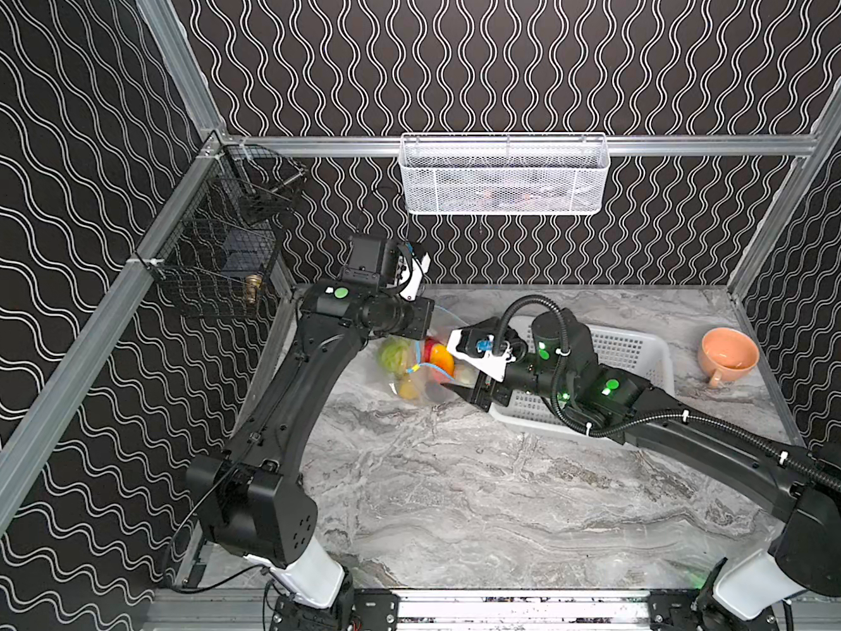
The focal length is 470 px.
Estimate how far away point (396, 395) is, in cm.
99.5
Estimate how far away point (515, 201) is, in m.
0.914
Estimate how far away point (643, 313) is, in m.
1.177
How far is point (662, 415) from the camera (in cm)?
51.5
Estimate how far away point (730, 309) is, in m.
1.192
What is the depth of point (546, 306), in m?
0.506
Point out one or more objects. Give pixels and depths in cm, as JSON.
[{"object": "orange ceramic cup", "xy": [724, 354], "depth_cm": 106.5}, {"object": "brass fitting in basket", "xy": [252, 281], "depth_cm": 82.9}]
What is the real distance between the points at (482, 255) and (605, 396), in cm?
71.0
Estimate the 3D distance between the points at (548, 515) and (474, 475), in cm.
15.7
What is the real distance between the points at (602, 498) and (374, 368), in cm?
54.9
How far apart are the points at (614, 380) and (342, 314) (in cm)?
33.2
